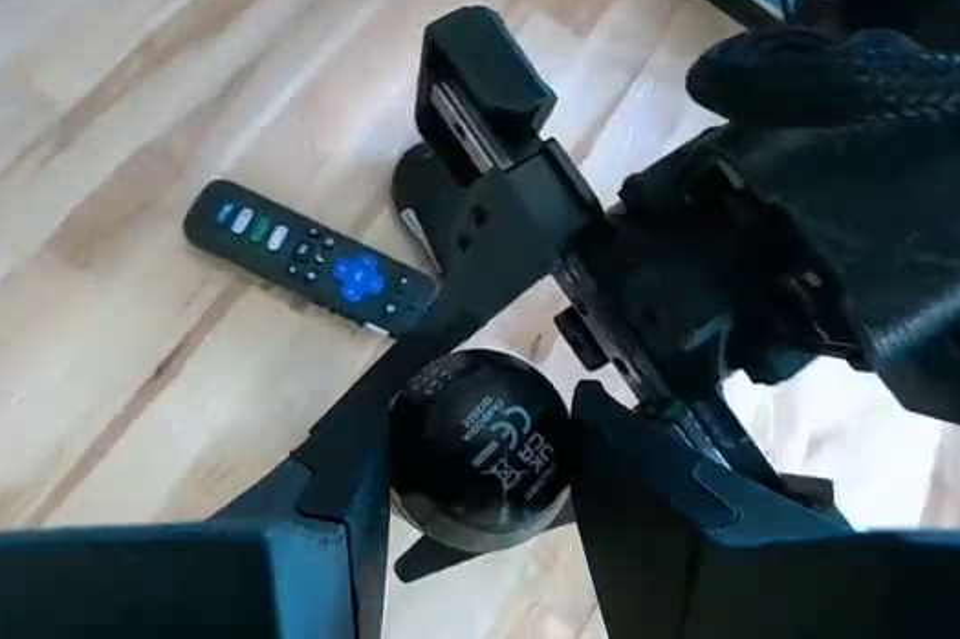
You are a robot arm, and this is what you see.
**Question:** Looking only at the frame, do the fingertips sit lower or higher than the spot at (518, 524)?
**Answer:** In the frame, the fingertips appear higher than the spot at (518, 524).

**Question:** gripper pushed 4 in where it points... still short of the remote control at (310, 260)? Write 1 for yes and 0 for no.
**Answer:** 1

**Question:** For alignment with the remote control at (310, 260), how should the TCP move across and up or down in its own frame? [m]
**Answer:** The gripper should go 0.074 m left and 0.028 m down.

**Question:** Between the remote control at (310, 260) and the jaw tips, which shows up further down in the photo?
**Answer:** The jaw tips are further down in the photo.

